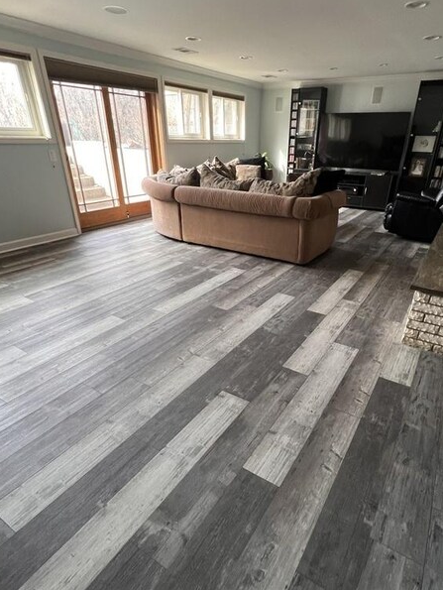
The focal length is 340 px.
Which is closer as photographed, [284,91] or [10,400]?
[10,400]

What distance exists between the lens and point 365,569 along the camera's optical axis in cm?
100

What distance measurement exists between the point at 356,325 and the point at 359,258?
1757 millimetres

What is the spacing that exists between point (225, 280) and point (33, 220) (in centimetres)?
277

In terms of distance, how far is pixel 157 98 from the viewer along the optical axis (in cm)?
593

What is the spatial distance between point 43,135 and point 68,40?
1141mm

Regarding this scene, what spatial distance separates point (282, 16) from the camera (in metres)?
3.54

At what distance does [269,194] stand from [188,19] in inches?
76.3

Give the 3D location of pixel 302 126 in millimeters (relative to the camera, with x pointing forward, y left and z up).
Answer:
(7766, -1834, 3647)

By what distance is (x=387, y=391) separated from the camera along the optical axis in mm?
1788

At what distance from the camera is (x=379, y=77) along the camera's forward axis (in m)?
6.78

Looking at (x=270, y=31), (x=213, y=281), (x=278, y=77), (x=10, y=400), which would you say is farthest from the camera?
(x=278, y=77)

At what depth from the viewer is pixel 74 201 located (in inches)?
199

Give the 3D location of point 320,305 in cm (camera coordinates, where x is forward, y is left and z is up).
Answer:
(282, -85, -11)

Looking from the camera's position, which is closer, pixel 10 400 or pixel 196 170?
pixel 10 400

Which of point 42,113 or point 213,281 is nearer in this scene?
point 213,281

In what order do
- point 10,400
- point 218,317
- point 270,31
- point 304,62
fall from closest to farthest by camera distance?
point 10,400, point 218,317, point 270,31, point 304,62

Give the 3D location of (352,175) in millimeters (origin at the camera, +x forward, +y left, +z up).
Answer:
(7017, -2699, 2396)

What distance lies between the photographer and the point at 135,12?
3.64 meters

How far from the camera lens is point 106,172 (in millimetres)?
5572

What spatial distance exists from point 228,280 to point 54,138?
3060mm

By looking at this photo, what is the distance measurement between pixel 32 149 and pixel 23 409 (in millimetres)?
3723

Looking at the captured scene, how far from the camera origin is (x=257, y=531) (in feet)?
3.74
